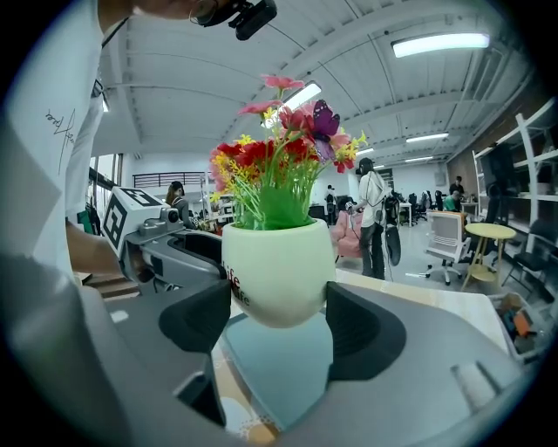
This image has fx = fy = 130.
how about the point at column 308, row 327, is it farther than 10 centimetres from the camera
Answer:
yes
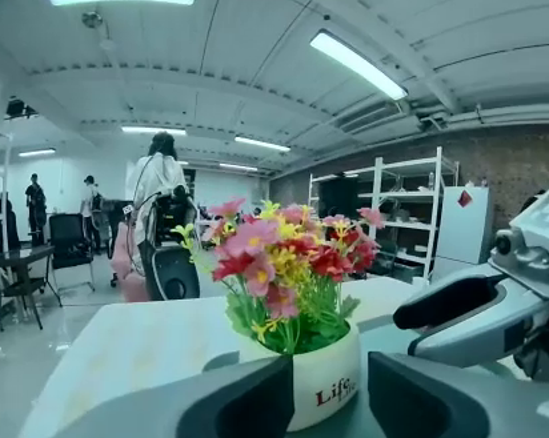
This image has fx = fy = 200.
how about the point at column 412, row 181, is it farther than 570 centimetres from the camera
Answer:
no
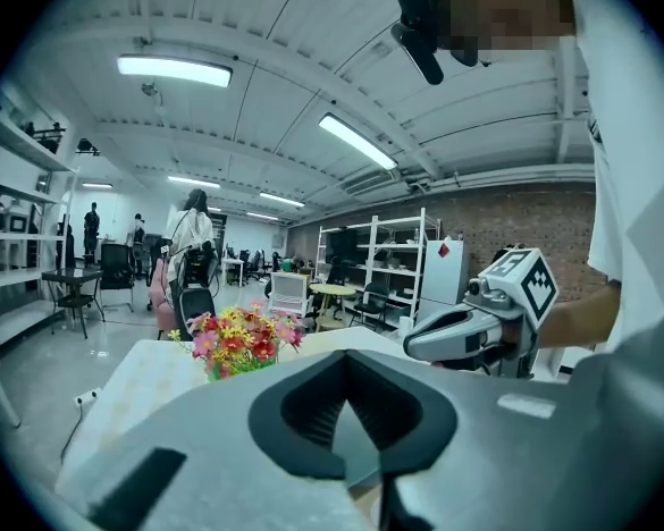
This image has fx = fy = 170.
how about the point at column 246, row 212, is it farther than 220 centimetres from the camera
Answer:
yes
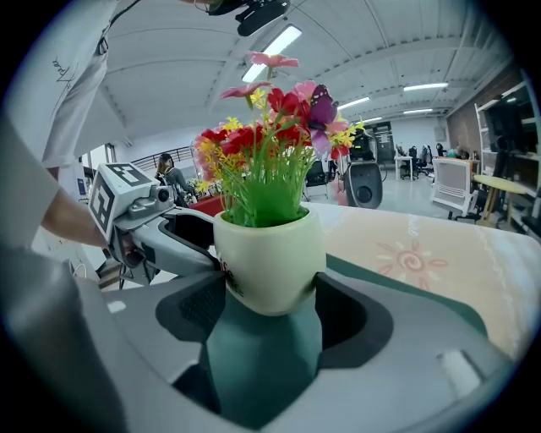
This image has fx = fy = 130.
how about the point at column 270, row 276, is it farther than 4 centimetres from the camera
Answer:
yes
